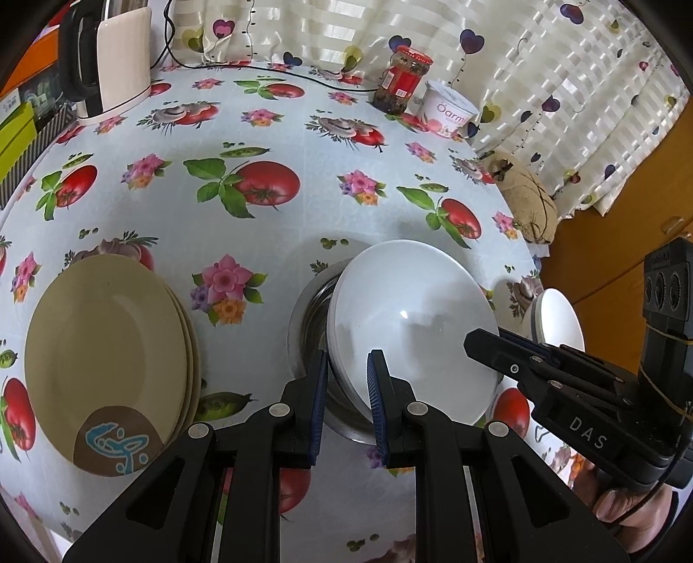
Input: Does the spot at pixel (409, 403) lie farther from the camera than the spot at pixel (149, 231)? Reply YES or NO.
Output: NO
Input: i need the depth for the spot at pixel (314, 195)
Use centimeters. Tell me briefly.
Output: The spot at pixel (314, 195) is at a depth of 25.2 cm.
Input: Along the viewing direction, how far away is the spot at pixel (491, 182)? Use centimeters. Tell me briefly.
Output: Looking through the camera, the spot at pixel (491, 182) is about 39.4 cm away.
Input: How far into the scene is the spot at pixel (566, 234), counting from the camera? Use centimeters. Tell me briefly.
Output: The spot at pixel (566, 234) sits 72.7 cm from the camera.
